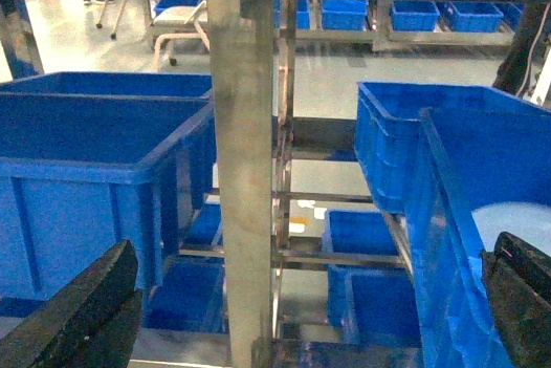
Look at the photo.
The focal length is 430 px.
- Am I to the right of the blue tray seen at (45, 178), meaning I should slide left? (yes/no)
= Yes.
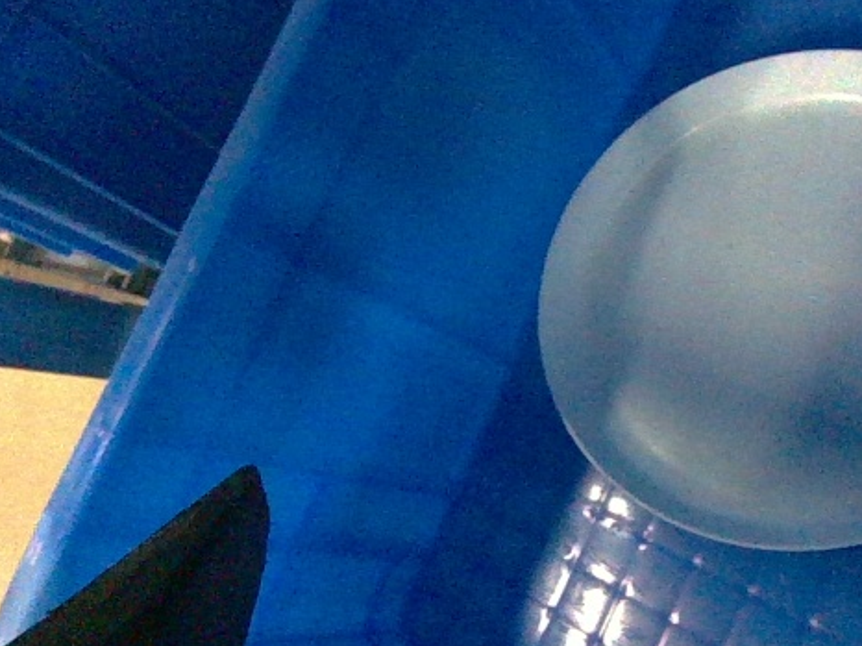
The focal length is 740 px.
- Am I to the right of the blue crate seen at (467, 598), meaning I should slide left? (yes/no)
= Yes.
